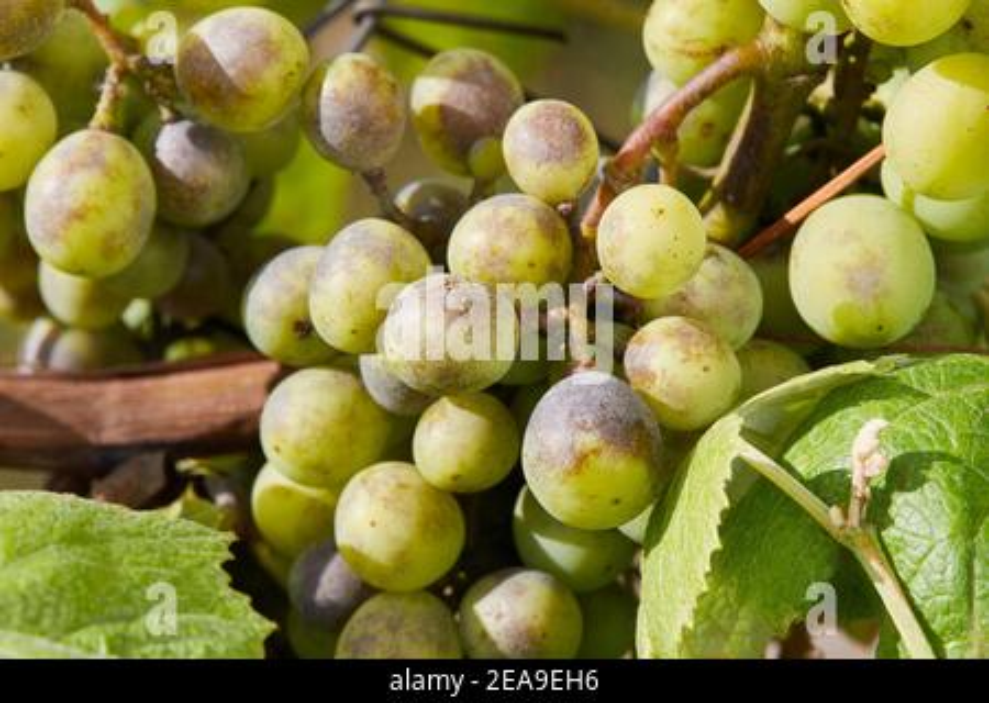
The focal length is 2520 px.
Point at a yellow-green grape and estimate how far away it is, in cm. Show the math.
Location: (594, 453)
Edge pixels: (579, 374), (607, 528)
Size in pixels = √((607 - 579)² + (528 - 374)²) = 157 px
Actual size ≈ 1.6 cm
Distance from the camera = focal length · actual size / size in pixels = 2520 · 1.6 / 157 = 25.7 cm
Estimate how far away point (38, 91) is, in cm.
28.2
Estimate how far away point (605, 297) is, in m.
0.261
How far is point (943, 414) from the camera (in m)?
0.254
